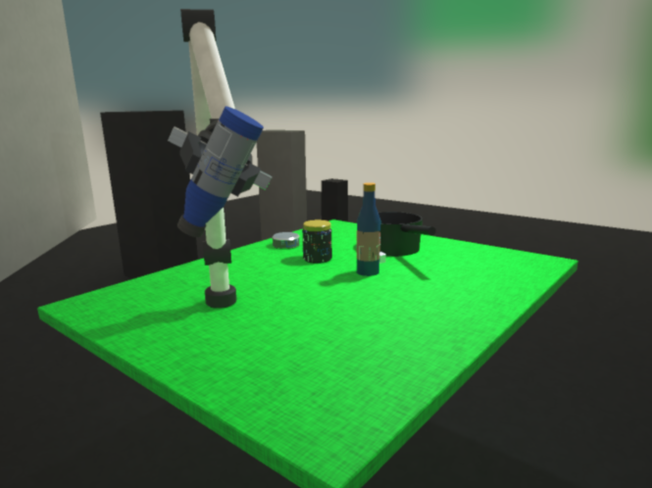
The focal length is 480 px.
Which of these is closer to the viewer: the bottle at (368, 234) or the surface at (408, 469)? bottle at (368, 234)
Is the jar at (317, 241) or the surface at (392, 214) the nearer one? jar at (317, 241)
What distance separates the pot at (400, 235) from the camera, in feet? Leave out the unit. 4.5
Compute the depth of the surface at (328, 224) in camera coordinates. Use feet. Leave out the unit. 4.3
Give me the range from the camera to the surface at (226, 306). Use feet. Leave out the unit. 3.4
From the viewpoint of this shot, is the surface at (204, 82) under 1.9 ft away? no
How far is the surface at (219, 269) from where the picture was taken, in feet? Leave out the unit. 3.4
